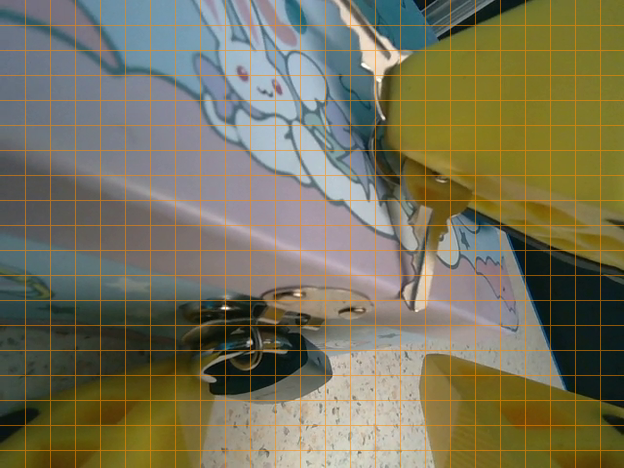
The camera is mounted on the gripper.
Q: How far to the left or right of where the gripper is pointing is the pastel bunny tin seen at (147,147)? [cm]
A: left: 1.6 cm
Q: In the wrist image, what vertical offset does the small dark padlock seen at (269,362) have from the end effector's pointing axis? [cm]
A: up: 1.6 cm
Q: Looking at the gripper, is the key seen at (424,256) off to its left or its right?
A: right
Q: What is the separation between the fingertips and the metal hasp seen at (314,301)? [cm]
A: roughly 4.0 cm
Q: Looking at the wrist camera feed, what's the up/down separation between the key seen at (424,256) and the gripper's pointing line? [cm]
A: up: 4.0 cm
